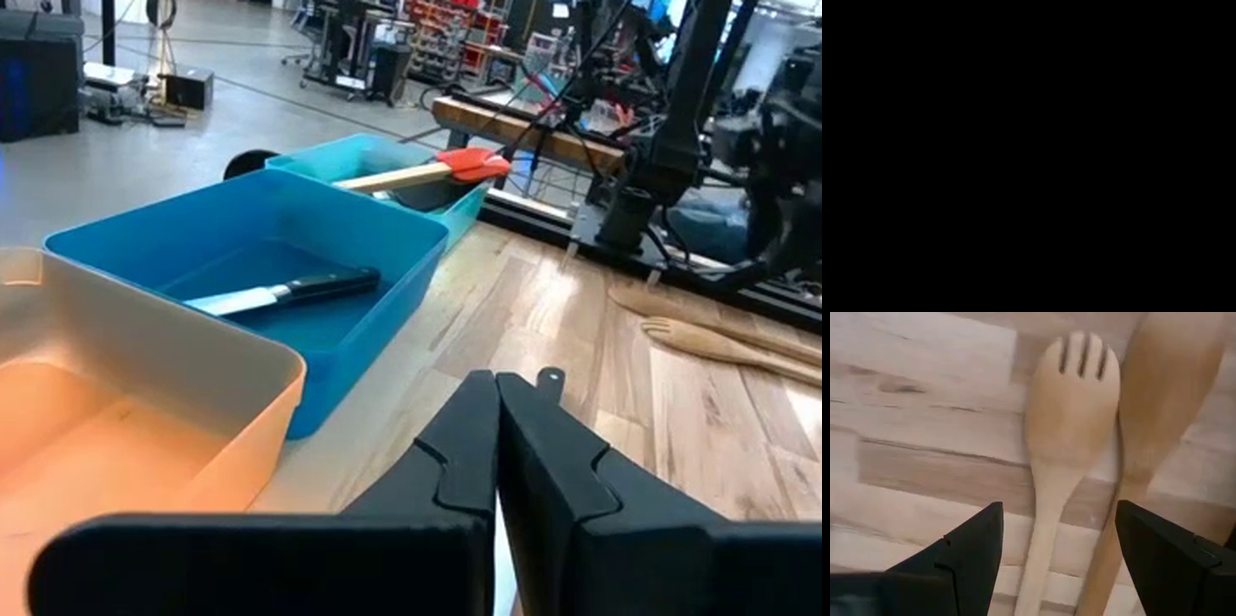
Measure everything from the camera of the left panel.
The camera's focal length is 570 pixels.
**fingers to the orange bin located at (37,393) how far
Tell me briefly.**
302 millimetres from the fingertips.

